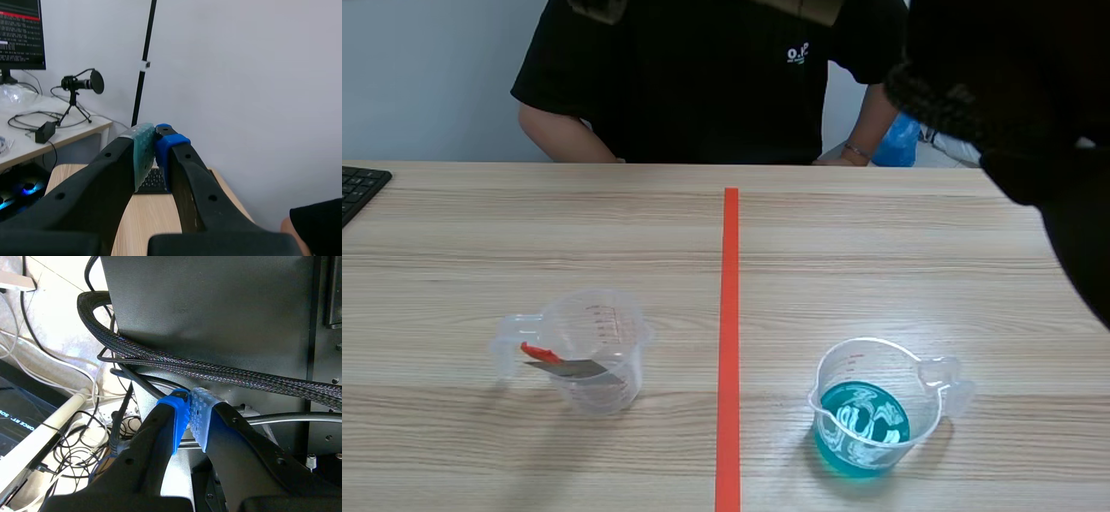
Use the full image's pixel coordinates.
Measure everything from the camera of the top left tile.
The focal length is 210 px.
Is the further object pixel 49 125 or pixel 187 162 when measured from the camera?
pixel 49 125

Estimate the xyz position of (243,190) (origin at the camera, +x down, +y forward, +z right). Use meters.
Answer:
(0.249, 0.837, 0.291)

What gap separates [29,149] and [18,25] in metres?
0.56

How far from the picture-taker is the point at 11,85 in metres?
1.05

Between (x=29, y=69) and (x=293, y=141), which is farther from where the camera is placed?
(x=29, y=69)

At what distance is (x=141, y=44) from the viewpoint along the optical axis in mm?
853

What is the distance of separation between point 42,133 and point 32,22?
1.736ft

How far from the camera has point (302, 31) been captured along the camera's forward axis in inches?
24.74

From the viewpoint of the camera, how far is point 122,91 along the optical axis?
95.4cm

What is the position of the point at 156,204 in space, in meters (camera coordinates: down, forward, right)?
(0.227, 0.624, -0.043)

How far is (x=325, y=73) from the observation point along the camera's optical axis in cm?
62.9

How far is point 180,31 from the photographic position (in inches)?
30.73

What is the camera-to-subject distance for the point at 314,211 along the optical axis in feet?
1.84

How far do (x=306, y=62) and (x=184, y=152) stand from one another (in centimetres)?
72.1

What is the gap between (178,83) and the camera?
2.747 ft

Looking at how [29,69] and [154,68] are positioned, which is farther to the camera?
[29,69]

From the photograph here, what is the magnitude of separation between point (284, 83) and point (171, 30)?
0.45 metres

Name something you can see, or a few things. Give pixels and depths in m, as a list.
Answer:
- white wall (241,79): 0.735 m
- small tripod (73,98): 0.901 m
